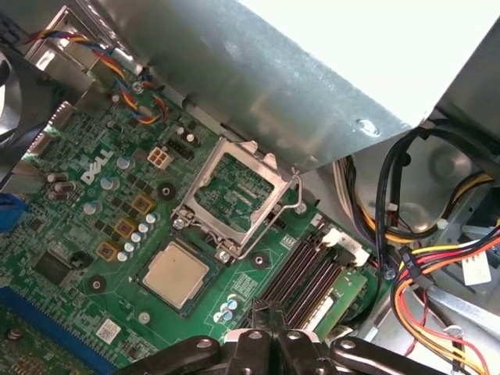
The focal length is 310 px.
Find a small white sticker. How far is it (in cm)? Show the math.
Location: (110, 330)
Edge pixels: (102, 339), (114, 323)
Size in the image = √((114 − 102)² + (339 − 323)²) = 20 px
True size ≈ 1.3 cm
Depth = focal length × true size / size in the image = 310 × 1.3 / 20 = 20.1 cm
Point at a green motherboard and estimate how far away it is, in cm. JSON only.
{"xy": [94, 249], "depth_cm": 20.0}
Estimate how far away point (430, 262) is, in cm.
16.2
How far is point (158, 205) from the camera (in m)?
0.201
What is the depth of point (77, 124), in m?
0.201
